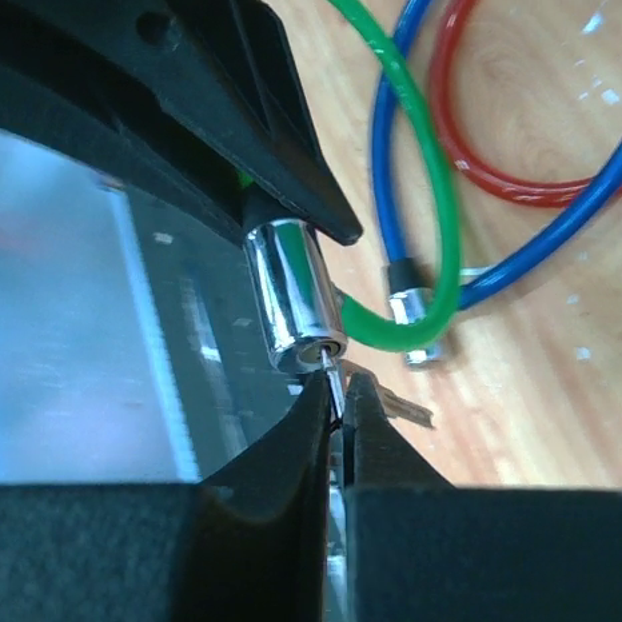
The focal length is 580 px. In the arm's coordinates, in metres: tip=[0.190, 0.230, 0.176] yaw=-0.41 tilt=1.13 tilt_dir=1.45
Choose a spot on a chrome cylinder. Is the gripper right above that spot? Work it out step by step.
Chrome cylinder: at (300, 318)
Where the gripper would land: (528, 402)
Offset right in the image ≈ -0.009 m
Offset up in the image ≈ 0.018 m
Image right, in the arm's axes = (cos(yaw), sin(yaw)) = (cos(-0.41), sin(-0.41)) = (0.917, -0.399)
Image up, in the arm's axes = (-sin(yaw), cos(yaw)) = (0.399, 0.917)
Move = offset right · image right + offset up · image up = -0.009 · (0.917, -0.399) + 0.018 · (0.399, 0.917) = (-0.001, 0.020) m
New position = tip + move = (0.190, 0.230) + (-0.001, 0.020) = (0.189, 0.250) m
Distance to move = √((-0.001)² + 0.020²) = 0.02002 m
Lined up (within 0.02 m)? 0.02002 ≥ 0.02, so no
